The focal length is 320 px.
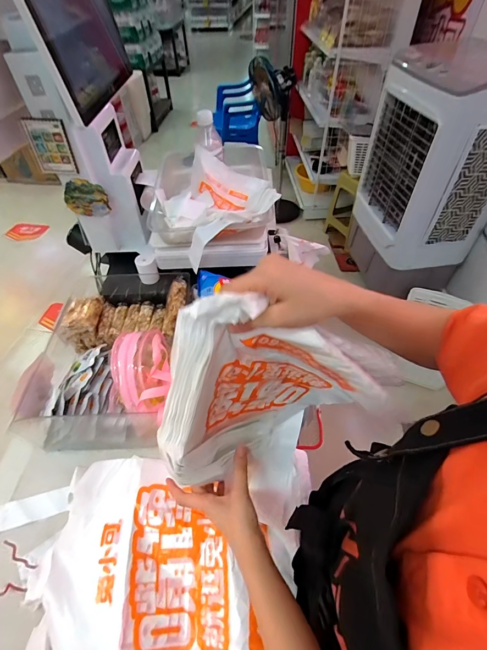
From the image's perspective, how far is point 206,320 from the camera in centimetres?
29.7

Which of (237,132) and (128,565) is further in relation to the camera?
(237,132)

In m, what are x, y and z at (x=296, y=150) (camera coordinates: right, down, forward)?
(0.414, -1.356, 2.524)

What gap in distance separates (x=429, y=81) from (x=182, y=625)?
5.125 feet

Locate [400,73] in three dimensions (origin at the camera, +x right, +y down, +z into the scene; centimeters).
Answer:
(64.3, -103.0, 132.6)

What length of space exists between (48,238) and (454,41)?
259.8 centimetres

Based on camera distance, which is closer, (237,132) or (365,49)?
(365,49)

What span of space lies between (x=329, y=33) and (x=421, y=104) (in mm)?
1024

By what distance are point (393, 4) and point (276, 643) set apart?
2.39 metres

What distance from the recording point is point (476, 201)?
1218mm

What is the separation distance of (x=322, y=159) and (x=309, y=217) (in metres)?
0.37

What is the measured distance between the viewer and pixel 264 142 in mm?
2521

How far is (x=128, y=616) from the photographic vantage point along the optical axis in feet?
1.34

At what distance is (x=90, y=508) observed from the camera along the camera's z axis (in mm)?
491

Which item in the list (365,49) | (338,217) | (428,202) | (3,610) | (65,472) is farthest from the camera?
(338,217)

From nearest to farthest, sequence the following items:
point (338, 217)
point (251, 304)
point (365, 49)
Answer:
point (251, 304) → point (365, 49) → point (338, 217)

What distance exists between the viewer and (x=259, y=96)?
189.7 centimetres

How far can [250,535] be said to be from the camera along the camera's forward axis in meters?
0.38

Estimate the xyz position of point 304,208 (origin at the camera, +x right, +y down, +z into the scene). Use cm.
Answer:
(41.5, -79.8, 221.0)

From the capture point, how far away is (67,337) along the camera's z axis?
674 mm

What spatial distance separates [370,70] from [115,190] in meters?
1.82

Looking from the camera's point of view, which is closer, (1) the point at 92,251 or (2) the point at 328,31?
(1) the point at 92,251

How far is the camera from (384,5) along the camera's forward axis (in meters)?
1.63
